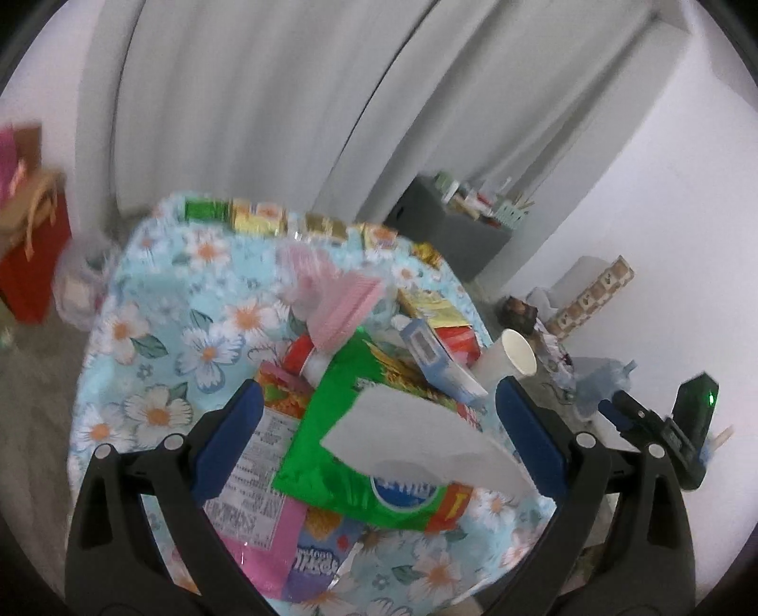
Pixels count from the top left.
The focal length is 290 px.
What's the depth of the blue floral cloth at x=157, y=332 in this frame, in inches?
Roughly 8.8 in from the viewpoint.
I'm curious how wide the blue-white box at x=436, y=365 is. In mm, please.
Roughly 32 mm.
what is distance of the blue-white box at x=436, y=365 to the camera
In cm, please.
Roughly 26.3 cm.
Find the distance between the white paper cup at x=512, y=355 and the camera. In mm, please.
Looks like 377 mm.
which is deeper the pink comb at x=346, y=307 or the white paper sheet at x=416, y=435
It's the pink comb.
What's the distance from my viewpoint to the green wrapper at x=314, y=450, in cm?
Roughly 19.7 cm.
